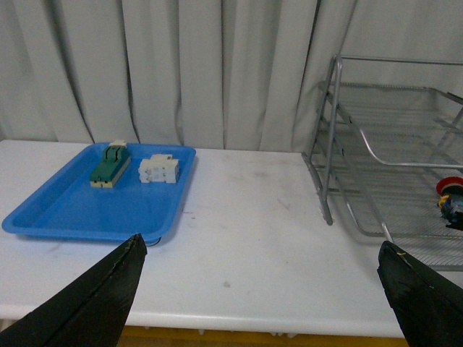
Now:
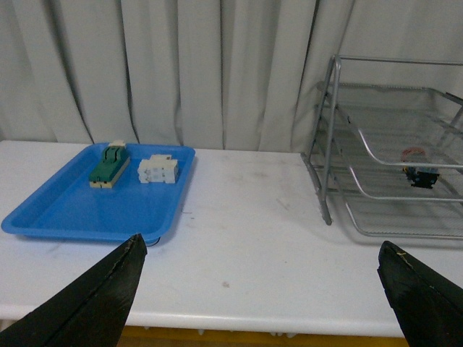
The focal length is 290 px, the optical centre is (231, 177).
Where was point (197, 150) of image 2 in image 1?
[197, 149]
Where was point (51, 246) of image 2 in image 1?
[51, 245]
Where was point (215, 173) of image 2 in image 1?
[216, 173]
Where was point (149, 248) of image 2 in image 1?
[149, 248]
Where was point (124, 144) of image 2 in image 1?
[124, 144]
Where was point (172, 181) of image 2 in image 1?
[173, 181]
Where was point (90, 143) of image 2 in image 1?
[90, 143]
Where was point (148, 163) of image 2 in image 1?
[149, 162]
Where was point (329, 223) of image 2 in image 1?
[330, 223]
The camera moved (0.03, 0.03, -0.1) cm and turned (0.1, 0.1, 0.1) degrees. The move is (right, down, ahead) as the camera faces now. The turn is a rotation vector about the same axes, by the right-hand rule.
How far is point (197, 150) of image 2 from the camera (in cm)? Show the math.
Same point in image 1: (197, 149)
Lens distortion: small
With the camera's turn undone = (197, 149) rotated by (-0.1, -0.1, -0.1) degrees = (196, 150)
Disparity in x = 196 - 197 = -1 px, too small to triangulate
Depth: about 74.9 cm
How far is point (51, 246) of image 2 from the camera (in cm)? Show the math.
Same point in image 1: (51, 245)
Lens distortion: small
With the camera's turn undone = (51, 245) rotated by (-0.1, -0.1, -0.1) degrees = (50, 246)
Disparity in x = 50 - 51 = -1 px, too small to triangulate
Depth: about 44.6 cm
